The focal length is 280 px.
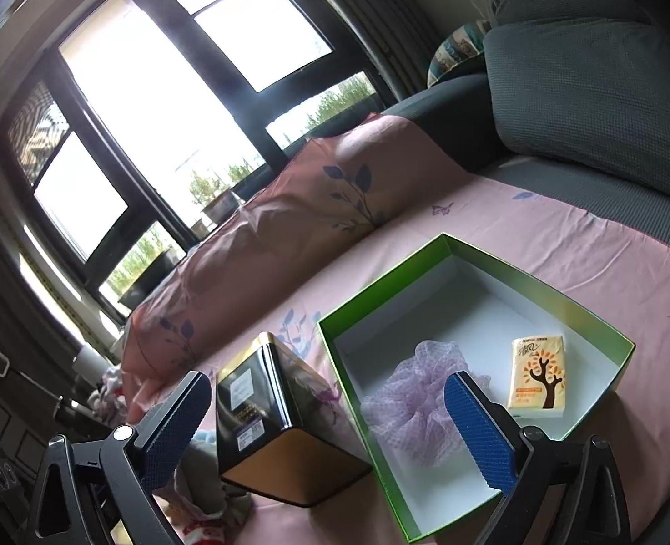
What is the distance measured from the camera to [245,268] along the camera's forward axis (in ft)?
2.13

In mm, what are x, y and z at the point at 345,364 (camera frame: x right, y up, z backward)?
(14, -116, -343)

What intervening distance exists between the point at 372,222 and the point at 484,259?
0.38m

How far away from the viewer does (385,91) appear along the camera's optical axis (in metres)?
1.22

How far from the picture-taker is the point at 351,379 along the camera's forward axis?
329mm

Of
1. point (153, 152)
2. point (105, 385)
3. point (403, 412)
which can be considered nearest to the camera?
point (403, 412)

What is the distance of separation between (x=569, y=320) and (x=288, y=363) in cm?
27.8

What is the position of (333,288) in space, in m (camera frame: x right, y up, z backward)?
(-0.003, -0.031, -0.533)

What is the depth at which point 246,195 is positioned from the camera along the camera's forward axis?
1343 millimetres

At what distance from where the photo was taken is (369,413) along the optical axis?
0.23m

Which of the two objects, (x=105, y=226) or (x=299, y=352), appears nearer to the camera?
(x=299, y=352)

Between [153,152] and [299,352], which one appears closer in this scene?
[299,352]

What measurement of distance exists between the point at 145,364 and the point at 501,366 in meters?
0.89

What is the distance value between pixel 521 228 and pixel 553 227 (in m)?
0.06

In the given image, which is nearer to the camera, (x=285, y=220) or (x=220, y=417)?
(x=220, y=417)

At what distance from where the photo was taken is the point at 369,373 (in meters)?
0.33

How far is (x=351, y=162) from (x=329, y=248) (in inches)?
8.09

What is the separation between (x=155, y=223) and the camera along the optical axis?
3.890ft

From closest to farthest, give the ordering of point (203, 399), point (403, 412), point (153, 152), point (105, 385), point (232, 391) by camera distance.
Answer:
point (203, 399) < point (403, 412) < point (232, 391) < point (105, 385) < point (153, 152)

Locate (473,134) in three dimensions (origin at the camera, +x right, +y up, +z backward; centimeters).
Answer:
(35.7, 36.4, -60.2)

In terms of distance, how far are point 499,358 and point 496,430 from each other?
21.9cm

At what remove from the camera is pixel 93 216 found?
1.04 m

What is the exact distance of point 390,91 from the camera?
1211 millimetres
